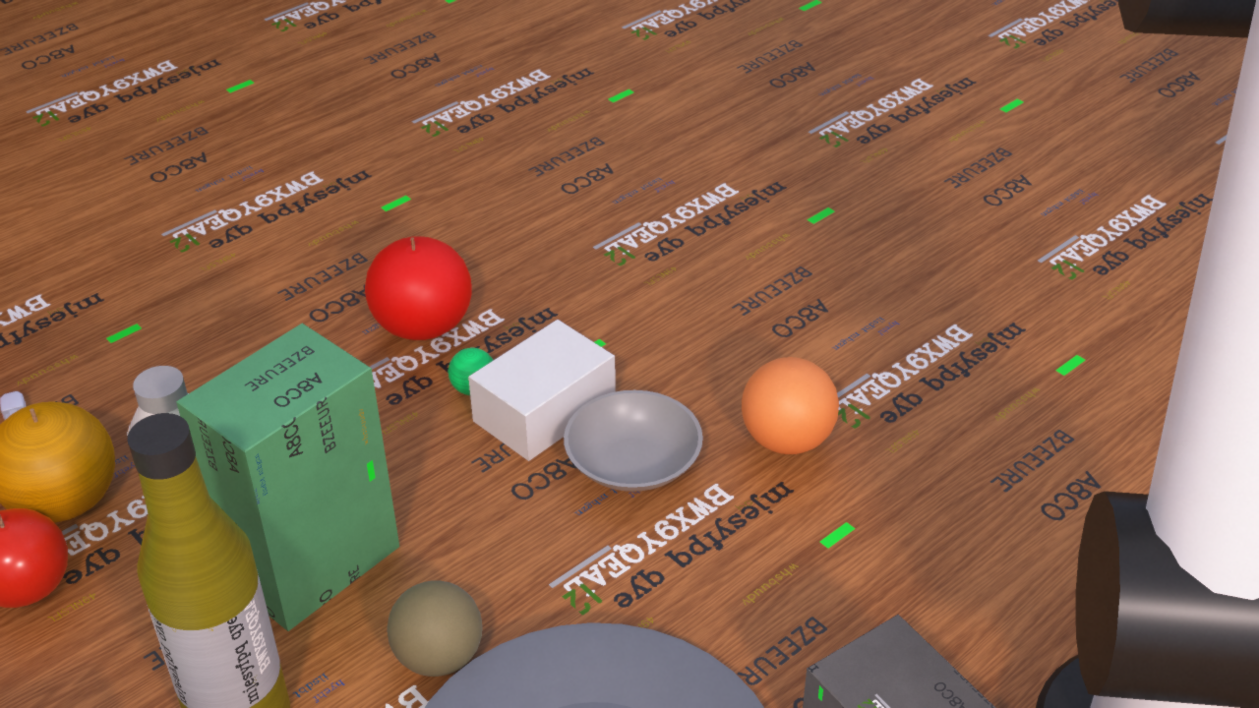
[INFO] direct distance the surface at (566, 247)–the bowl near (632, 440): 0.23 m
[INFO] depth reading for the ball near (790, 405): 1.04 m
[INFO] depth at the bowl near (632, 440): 1.09 m
[INFO] the box near (540, 387) depth: 1.07 m
